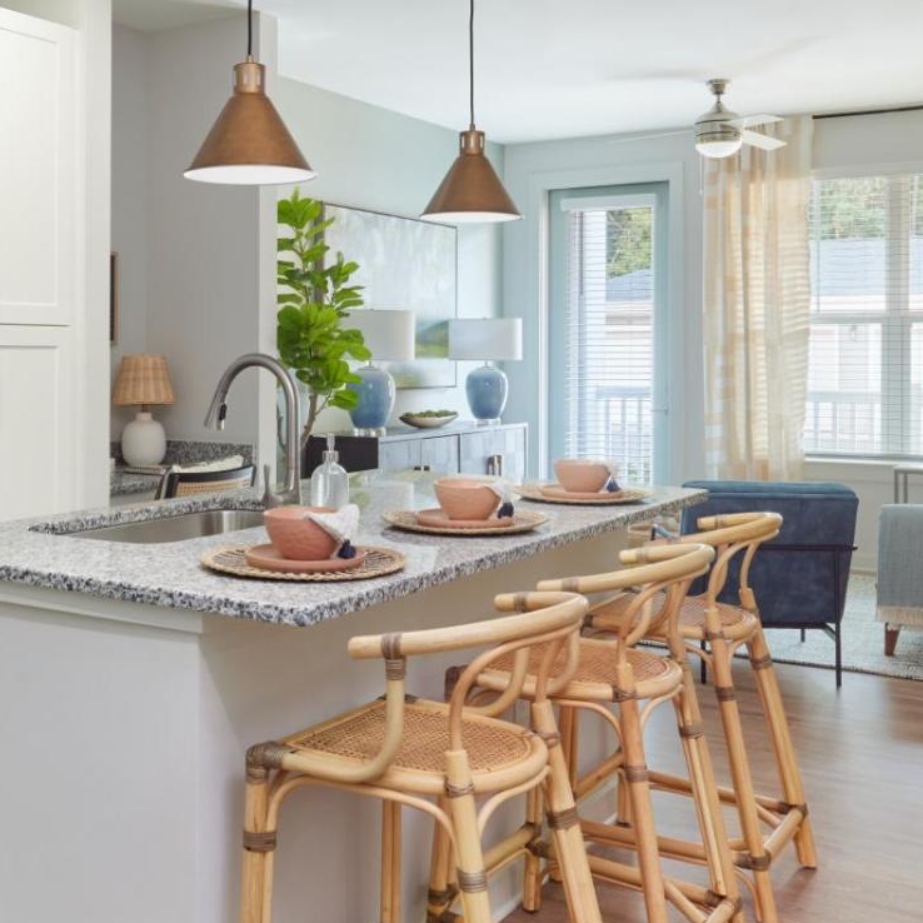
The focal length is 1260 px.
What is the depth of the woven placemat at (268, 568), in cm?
207.2
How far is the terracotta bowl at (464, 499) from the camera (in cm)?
253.7
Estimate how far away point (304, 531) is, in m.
2.055
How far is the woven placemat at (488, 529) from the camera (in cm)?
253.3
